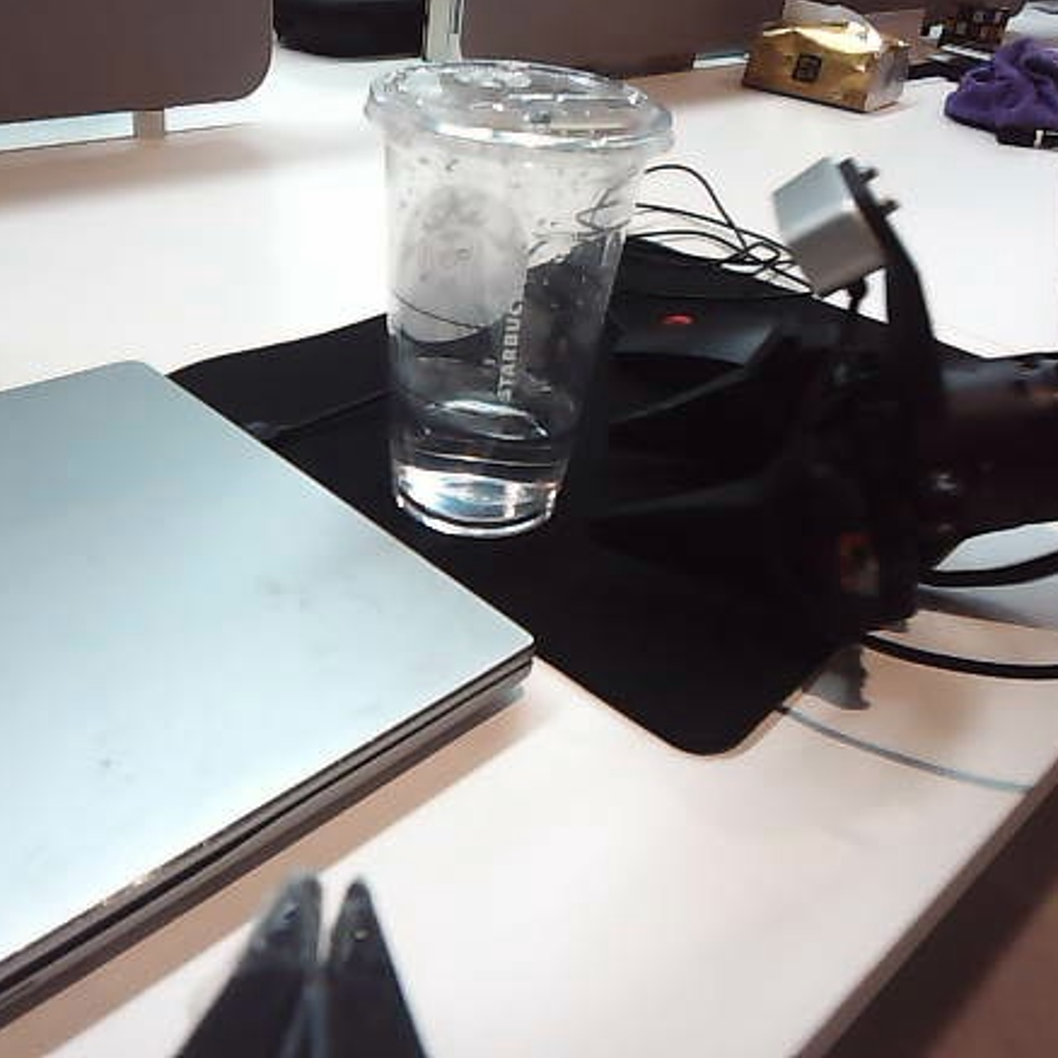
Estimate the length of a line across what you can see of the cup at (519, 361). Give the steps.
Physical size ≈ 15.8 cm
Opposite edges: (519, 64), (519, 532)
Size in pixels = 532 − 64 = 468 px
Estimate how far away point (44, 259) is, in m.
0.596
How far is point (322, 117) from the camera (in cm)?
90.6
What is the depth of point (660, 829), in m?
0.291
